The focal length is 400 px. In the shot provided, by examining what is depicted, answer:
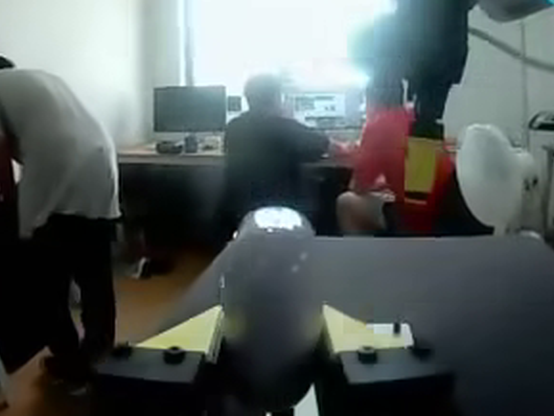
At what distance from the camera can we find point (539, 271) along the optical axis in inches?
23.99

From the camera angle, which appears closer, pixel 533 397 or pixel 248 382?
pixel 248 382

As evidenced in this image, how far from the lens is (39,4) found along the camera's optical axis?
1772 mm

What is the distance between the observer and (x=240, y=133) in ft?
5.904

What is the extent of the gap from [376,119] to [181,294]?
1425mm

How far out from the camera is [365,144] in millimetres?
2019

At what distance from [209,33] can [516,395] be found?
3.140 meters

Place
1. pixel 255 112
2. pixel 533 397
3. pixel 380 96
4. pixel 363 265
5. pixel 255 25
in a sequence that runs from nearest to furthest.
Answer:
pixel 533 397 < pixel 363 265 < pixel 255 112 < pixel 380 96 < pixel 255 25

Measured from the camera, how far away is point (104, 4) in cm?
236.3

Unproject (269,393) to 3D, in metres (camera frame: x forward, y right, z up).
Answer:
(0.092, -0.002, -0.046)

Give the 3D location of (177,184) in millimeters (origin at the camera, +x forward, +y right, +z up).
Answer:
(2680, -675, 149)

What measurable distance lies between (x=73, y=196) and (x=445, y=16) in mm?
1141

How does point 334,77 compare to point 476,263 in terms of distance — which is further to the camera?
point 334,77

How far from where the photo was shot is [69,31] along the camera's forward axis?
2.068 m

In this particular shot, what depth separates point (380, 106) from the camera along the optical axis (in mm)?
2076

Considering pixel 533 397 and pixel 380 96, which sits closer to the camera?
pixel 533 397

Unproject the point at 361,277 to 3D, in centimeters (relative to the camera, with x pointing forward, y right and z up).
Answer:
(67.0, 14.2, -11.9)

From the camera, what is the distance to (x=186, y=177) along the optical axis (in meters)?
2.651

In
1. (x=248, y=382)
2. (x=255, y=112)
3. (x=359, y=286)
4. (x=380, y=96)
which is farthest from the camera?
(x=380, y=96)

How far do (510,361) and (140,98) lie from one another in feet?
10.093

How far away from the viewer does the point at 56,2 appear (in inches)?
75.00

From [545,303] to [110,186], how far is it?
1219 mm

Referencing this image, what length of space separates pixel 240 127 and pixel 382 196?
0.750 m
